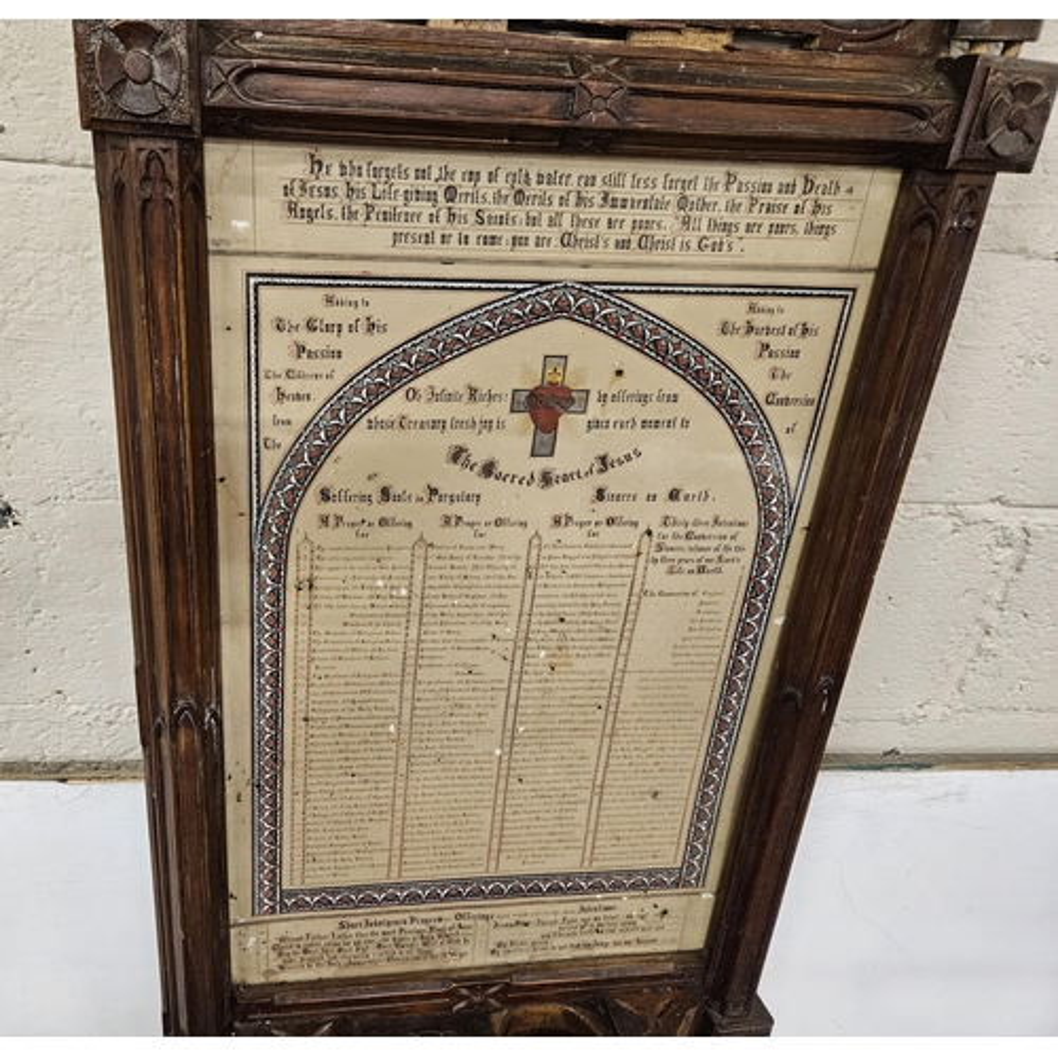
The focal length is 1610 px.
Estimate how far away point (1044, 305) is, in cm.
137.6
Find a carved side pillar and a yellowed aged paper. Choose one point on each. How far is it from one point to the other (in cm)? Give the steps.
Carved side pillar: pixel (170, 479), depth: about 111.9 cm
Yellowed aged paper: pixel (506, 532), depth: about 121.8 cm
Gap in the image plane: about 23.5 cm
Depth gap = 121.8 - 111.9 = 9.9 cm
Straight-line distance = sqrt(gap in the image plane^2 + depth gap^2) = sqrt(23.5^2 + 9.9^2) = 25.5 cm
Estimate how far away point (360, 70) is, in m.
1.023
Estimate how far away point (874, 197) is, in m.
1.127
